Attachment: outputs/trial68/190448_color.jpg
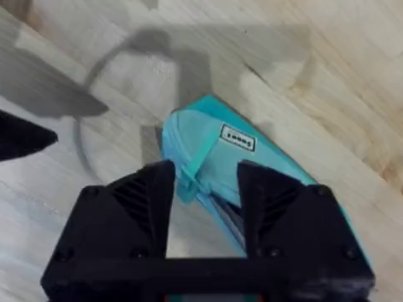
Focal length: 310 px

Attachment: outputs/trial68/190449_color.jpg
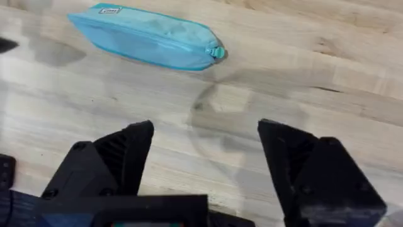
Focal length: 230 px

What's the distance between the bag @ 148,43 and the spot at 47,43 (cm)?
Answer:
23.2 cm
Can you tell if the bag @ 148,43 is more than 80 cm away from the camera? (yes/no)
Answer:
no
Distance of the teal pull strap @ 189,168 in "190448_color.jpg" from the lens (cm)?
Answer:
20.5 cm
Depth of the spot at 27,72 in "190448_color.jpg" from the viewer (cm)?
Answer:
27.0 cm
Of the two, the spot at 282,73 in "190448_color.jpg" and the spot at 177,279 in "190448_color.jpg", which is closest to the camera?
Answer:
the spot at 177,279 in "190448_color.jpg"
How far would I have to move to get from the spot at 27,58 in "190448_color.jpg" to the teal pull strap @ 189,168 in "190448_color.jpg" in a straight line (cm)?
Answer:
18.0 cm
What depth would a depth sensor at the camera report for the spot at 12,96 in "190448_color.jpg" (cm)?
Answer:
27.4 cm
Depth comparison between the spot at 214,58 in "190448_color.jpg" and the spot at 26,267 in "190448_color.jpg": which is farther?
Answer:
the spot at 26,267 in "190448_color.jpg"
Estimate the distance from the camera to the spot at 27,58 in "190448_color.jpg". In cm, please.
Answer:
26.6 cm
